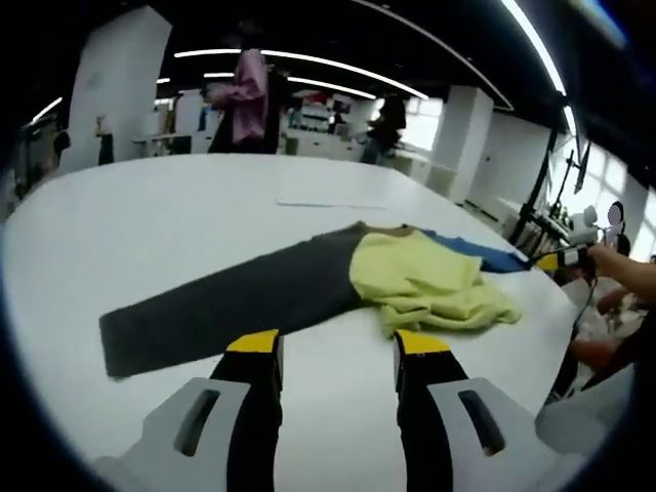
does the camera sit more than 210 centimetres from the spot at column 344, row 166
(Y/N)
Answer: N
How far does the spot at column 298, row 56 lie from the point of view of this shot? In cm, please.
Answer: 362.3 centimetres
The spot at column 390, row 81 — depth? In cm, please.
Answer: 441.0 centimetres
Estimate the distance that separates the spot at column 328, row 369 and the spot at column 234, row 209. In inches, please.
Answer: 14.2 inches
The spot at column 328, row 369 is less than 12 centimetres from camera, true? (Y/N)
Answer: N
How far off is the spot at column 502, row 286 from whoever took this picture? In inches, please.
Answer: 14.1 inches
